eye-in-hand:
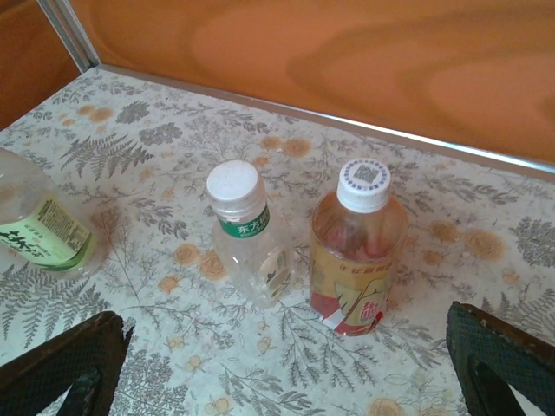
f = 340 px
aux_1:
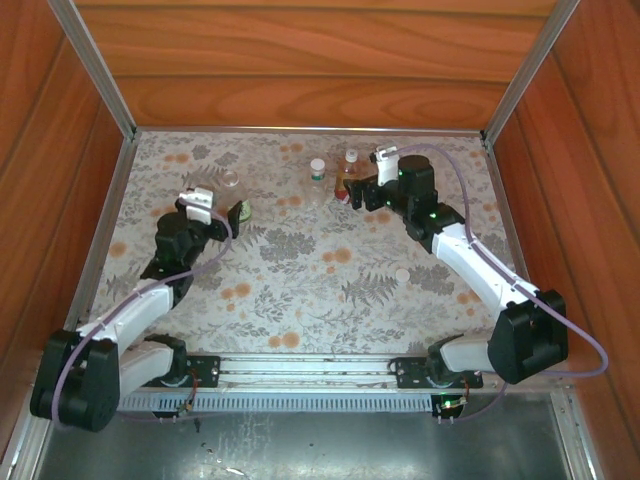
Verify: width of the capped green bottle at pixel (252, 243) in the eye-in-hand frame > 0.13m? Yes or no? no
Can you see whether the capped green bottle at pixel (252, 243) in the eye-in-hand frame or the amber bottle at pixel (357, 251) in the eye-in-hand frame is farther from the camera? the capped green bottle
